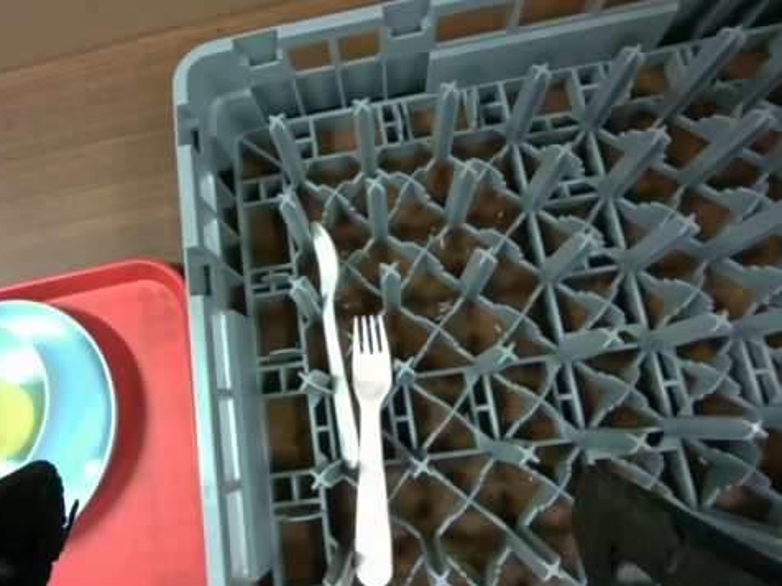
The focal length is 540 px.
The Euclidean distance from the gripper fingertips to the fork near x=368, y=429 is 9.4 in.
